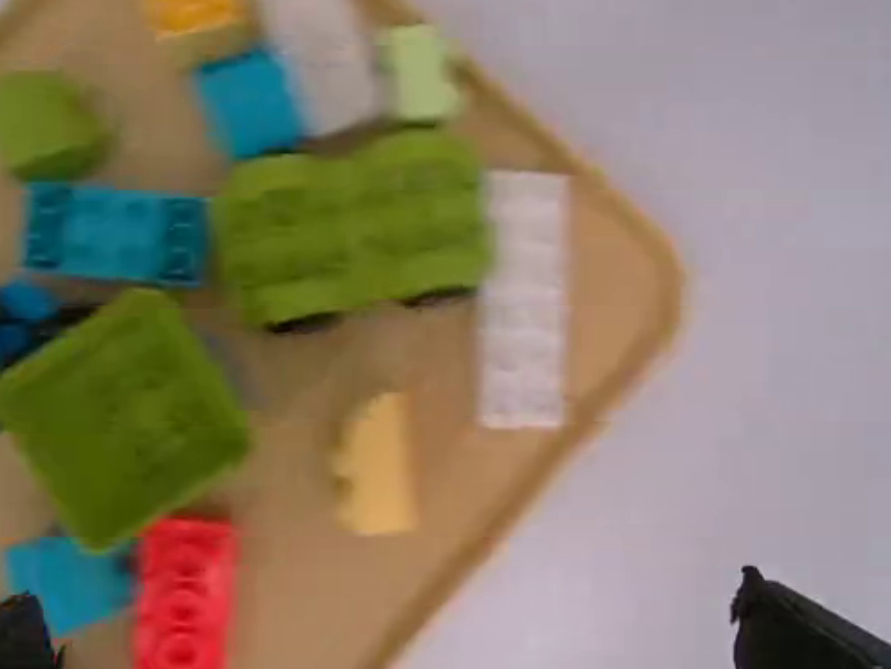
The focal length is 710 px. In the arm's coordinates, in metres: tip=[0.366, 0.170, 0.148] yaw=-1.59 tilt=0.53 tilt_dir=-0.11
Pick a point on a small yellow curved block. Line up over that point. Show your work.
Small yellow curved block: pixel (378, 467)
Going straight down, the gripper lands at: (370, 500)
Error right in the image ~ 0.003 m
Error up in the image ~ 0.011 m
Image right, in the arm's axes = (cos(yaw), sin(yaw)) = (cos(-1.59), sin(-1.59)) = (-0.019, -1.000)
Image up, in the arm's axes = (-sin(yaw), cos(yaw)) = (1.000, -0.019)
Move = error right * image right + error up * image up = 0.003 * (-0.019, -1.000) + 0.011 * (1.000, -0.019) = (0.011, -0.003) m
Goal = tip + move = (0.366, 0.170) + (0.011, -0.003) = (0.377, 0.167) m
Length of the move = sqrt(0.011**2 + (-0.003)**2) = 0.011 m
Lined up already (within 0.02 m)? 0.011 < 0.02, so yes
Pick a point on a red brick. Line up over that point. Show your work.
Red brick: pixel (183, 604)
Going straight down, the gripper lands at: (370, 500)
Error right in the image ~ -0.067 m
Error up in the image ~ -0.039 m
Image right, in the arm's axes = (cos(yaw), sin(yaw)) = (cos(-1.59), sin(-1.59)) = (-0.019, -1.000)
Image up, in the arm's axes = (-sin(yaw), cos(yaw)) = (1.000, -0.019)
Move = error right * image right + error up * image up = -0.067 * (-0.019, -1.000) + (-0.039) * (1.000, -0.019) = (-0.038, 0.068) m
Goal = tip + move = (0.366, 0.170) + (-0.038, 0.068) = (0.328, 0.238) m
Length of the move = sqrt((-0.038)**2 + 0.068**2) = 0.078 m
Lined up already (within 0.02 m)? 0.078 >= 0.02, so no
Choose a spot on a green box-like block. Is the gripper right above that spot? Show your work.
Green box-like block: pixel (123, 418)
Going straight down, the gripper lands at: (370, 500)
Error right in the image ~ -0.084 m
Error up in the image ~ 0.027 m
Image right, in the arm's axes = (cos(yaw), sin(yaw)) = (cos(-1.59), sin(-1.59)) = (-0.019, -1.000)
Image up, in the arm's axes = (-sin(yaw), cos(yaw)) = (1.000, -0.019)
Move = error right * image right + error up * image up = -0.084 * (-0.019, -1.000) + 0.027 * (1.000, -0.019) = (0.029, 0.083) m
Goal = tip + move = (0.366, 0.170) + (0.029, 0.083) = (0.395, 0.253) m
Length of the move = sqrt(0.029**2 + 0.083**2) = 0.088 m
Lined up (within 0.02 m)? 0.088 >= 0.02, so no
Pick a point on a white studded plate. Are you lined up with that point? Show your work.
White studded plate: pixel (523, 302)
Going straight down, the gripper lands at: (370, 500)
Error right in the image ~ 0.058 m
Error up in the image ~ 0.071 m
Image right, in the arm's axes = (cos(yaw), sin(yaw)) = (cos(-1.59), sin(-1.59)) = (-0.019, -1.000)
Image up, in the arm's axes = (-sin(yaw), cos(yaw)) = (1.000, -0.019)
Move = error right * image right + error up * image up = 0.058 * (-0.019, -1.000) + 0.071 * (1.000, -0.019) = (0.070, -0.059) m
Goal = tip + move = (0.366, 0.170) + (0.070, -0.059) = (0.436, 0.111) m
Length of the move = sqrt(0.070**2 + (-0.059)**2) = 0.092 m
Lined up (within 0.02 m)? 0.092 >= 0.02, so no
